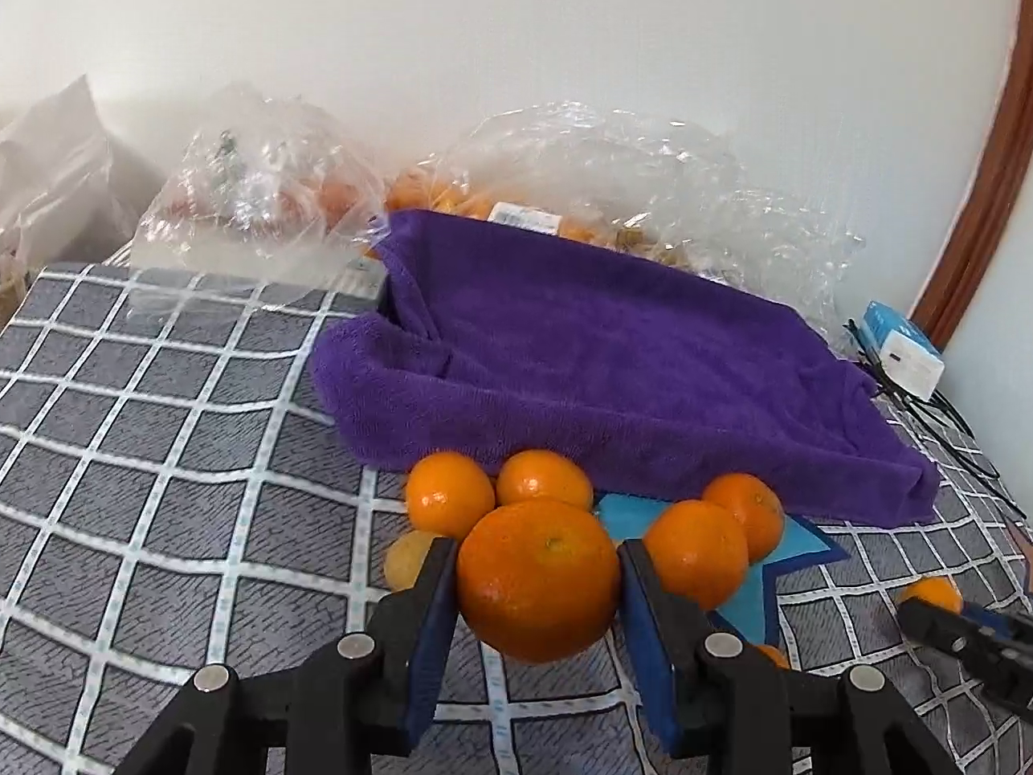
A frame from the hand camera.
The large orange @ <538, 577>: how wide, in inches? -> 1.4
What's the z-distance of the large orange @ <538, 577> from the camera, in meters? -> 0.099
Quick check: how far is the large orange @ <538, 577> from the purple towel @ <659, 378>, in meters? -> 0.211
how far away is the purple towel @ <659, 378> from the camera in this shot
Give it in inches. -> 11.4
